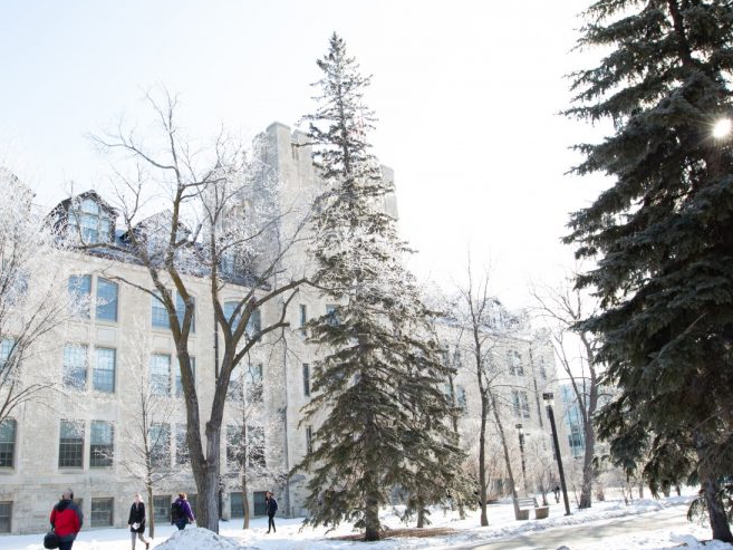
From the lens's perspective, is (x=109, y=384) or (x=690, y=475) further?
(x=109, y=384)

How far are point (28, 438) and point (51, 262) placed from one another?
46.6ft

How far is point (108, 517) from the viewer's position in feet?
103

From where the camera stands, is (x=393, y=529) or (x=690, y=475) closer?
(x=690, y=475)

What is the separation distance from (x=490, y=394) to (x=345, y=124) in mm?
19724

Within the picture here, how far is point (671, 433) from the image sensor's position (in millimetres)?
10498

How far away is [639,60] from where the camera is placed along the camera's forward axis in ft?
35.4

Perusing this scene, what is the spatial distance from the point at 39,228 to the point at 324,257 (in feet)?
30.9

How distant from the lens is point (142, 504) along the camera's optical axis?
19.7 m

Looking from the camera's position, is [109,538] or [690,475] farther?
[109,538]

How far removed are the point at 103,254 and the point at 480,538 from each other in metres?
22.4

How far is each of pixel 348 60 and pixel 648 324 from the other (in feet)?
69.3

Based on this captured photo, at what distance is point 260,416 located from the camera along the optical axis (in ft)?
116

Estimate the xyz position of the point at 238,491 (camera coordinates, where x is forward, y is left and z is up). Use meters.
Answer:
(36.36, 7.55, -12.58)

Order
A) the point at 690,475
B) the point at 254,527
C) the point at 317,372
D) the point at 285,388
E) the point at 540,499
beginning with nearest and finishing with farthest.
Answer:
1. the point at 690,475
2. the point at 317,372
3. the point at 254,527
4. the point at 285,388
5. the point at 540,499

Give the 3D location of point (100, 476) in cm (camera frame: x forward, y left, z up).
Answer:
(3141, 1369, -1038)

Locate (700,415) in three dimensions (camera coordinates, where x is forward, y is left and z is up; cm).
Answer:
(1019, -491, -212)

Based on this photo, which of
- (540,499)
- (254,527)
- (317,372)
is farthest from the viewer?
(540,499)

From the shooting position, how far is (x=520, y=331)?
1777 inches

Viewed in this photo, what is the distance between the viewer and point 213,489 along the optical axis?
1642cm

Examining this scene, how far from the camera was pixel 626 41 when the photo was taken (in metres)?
11.0

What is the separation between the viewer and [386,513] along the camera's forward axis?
3389 cm

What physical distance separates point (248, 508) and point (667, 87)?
26767 millimetres
